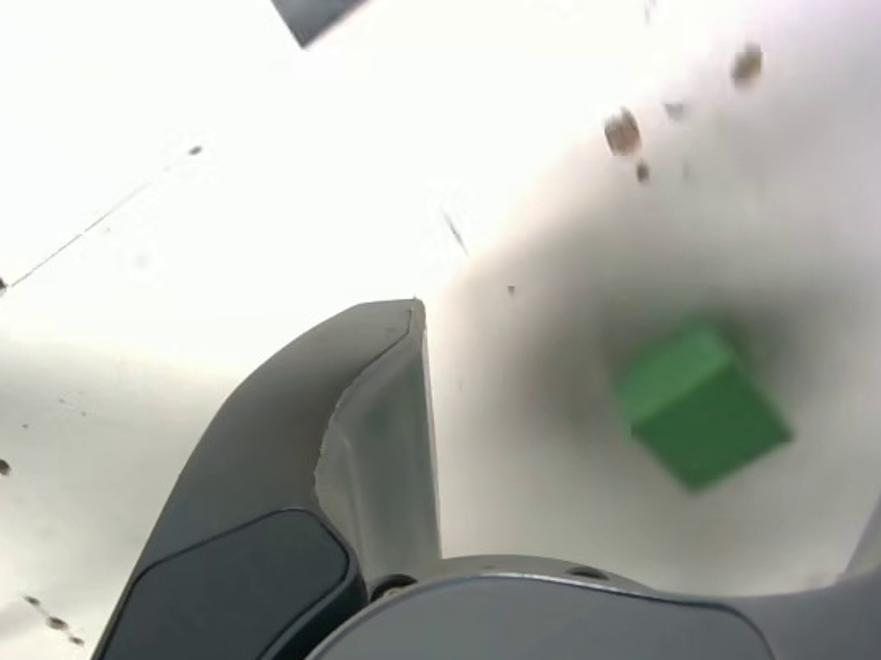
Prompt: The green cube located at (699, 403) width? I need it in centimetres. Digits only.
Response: 4.1

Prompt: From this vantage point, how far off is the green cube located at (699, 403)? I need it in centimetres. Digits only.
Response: 21.2

